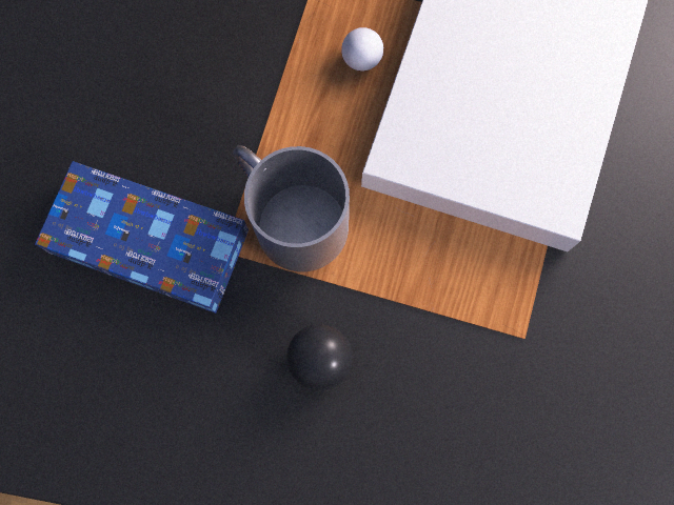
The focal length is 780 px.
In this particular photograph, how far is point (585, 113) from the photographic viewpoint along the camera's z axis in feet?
2.307

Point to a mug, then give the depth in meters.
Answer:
(296,205), 0.724 meters

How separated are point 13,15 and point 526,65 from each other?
50.8cm

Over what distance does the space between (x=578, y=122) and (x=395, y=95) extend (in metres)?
0.165

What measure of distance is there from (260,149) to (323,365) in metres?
0.224

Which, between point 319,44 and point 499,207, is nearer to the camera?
point 499,207

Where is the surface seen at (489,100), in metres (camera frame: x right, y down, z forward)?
(0.137, -0.137, 0.707)

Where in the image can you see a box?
(143,236)

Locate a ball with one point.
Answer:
(362, 48)

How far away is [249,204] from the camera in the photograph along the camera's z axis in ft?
2.085

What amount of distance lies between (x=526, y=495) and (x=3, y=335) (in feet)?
1.592

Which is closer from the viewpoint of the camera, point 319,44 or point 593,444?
point 593,444

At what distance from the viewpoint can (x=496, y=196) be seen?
686 mm

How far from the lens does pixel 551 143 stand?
2.286ft

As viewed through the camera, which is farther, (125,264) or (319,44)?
(319,44)

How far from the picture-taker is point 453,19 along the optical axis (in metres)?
0.725

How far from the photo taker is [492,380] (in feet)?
2.271

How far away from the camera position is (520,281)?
0.710 meters

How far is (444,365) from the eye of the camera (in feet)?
2.281

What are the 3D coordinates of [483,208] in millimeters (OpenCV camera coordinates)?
(128, -38, 683)
